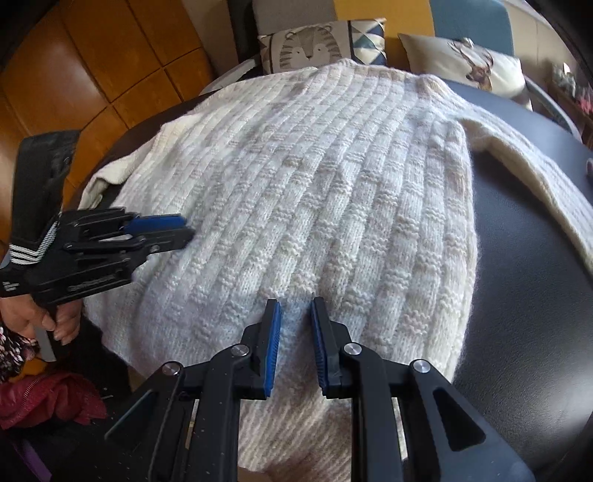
[INFO] the surface at (368,362) / the surface at (159,149) distance: 35.2 cm.
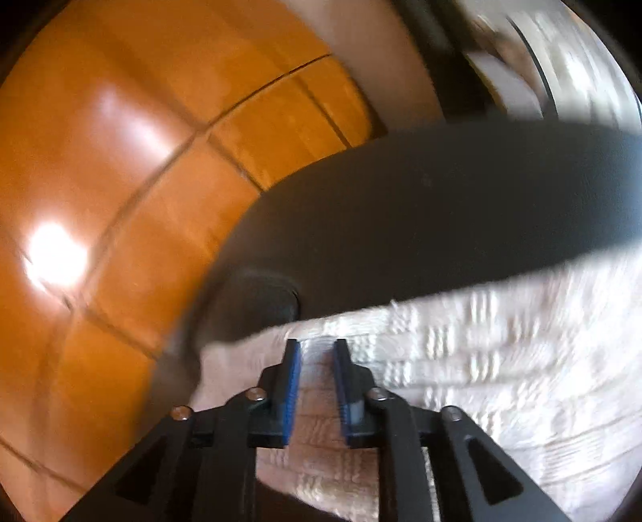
[INFO] the surface at (149,243) / the surface at (175,159) distance: 16.7 cm.
